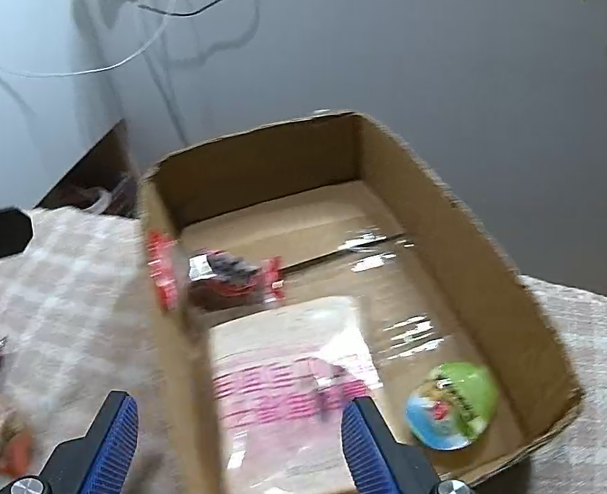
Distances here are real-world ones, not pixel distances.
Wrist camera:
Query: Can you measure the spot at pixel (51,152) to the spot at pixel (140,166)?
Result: 246 millimeters
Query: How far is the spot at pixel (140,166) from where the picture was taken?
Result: 858 millimeters
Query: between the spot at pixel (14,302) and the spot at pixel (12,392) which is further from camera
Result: the spot at pixel (14,302)
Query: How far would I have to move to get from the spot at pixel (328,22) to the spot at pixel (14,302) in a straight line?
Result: 513 millimeters
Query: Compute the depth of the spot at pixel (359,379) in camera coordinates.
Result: 187 millimeters
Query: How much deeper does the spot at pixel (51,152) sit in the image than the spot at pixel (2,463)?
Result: 433 millimeters
